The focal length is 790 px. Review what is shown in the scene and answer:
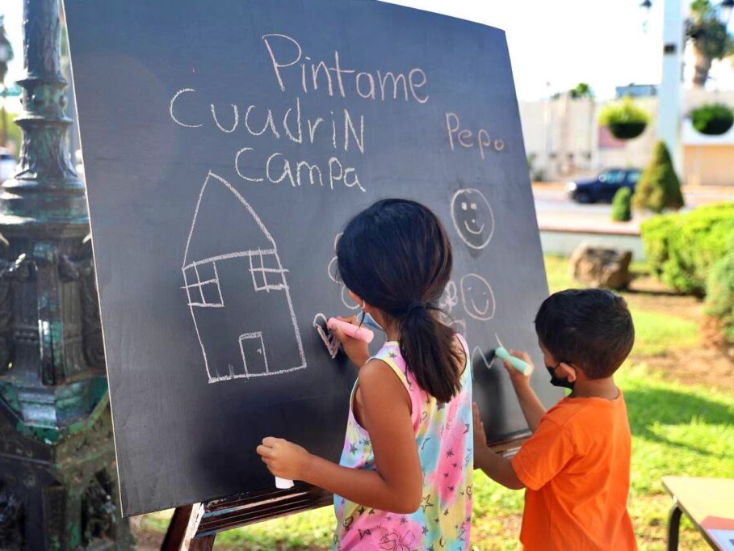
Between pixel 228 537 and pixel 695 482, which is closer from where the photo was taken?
pixel 695 482

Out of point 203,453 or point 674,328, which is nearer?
point 203,453

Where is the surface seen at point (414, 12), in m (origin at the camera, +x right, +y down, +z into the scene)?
(0.17, -0.92, 2.78)

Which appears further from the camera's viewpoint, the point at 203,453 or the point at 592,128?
the point at 592,128

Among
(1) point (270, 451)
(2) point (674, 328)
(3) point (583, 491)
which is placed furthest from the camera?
(2) point (674, 328)

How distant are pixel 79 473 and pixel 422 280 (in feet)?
5.78

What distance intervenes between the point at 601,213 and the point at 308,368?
21.7m

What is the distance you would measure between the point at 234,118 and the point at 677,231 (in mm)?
8729

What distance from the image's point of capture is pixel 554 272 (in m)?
12.1

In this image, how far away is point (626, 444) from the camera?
226 cm

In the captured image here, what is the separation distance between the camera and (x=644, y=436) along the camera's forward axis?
17.7ft

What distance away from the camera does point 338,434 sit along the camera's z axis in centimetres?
229

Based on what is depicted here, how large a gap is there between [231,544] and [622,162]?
144ft

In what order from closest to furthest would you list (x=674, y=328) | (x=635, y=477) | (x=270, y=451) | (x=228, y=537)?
(x=270, y=451)
(x=228, y=537)
(x=635, y=477)
(x=674, y=328)

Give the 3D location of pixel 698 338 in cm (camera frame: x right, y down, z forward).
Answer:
(342, 65, 817)

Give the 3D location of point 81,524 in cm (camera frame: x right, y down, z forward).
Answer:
(-107, 93, 296)

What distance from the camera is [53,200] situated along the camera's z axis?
283 centimetres

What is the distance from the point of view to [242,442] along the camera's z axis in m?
2.05

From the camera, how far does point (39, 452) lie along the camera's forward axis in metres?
2.81

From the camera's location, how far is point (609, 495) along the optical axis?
2239 millimetres

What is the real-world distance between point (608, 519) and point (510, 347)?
0.78 metres

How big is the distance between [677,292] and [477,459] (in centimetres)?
938

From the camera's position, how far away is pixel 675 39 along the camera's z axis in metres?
19.7
